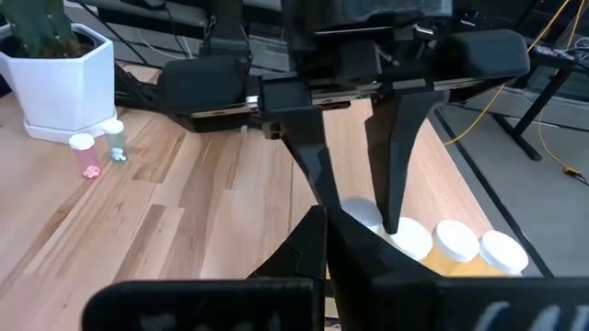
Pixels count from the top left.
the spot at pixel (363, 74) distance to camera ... 15.6 centimeters
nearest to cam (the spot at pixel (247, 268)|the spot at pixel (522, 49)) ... The spot at pixel (522, 49)
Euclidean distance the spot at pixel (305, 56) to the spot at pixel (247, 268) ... 27.7 centimeters
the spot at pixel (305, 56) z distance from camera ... 15.8 centimeters
